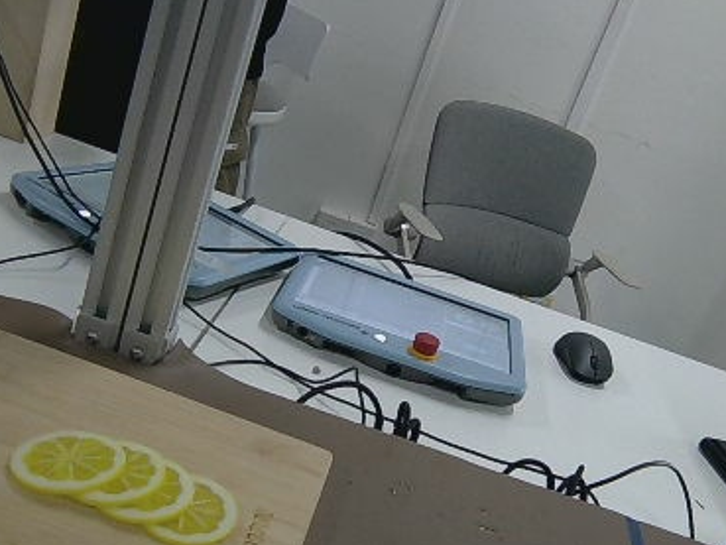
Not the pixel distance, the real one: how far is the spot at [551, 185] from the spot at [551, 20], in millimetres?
Estimated: 492 mm.
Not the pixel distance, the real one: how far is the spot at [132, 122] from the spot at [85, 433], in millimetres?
Estimated: 201 mm.
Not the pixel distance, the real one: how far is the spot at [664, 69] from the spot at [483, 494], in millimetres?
Estimated: 2017 mm.
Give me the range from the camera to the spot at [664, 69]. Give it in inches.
About 94.4 in.
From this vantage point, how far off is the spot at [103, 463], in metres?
Depth: 0.501 m.
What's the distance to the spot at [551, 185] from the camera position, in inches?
The spot at [551, 185] sits about 86.1 in away.
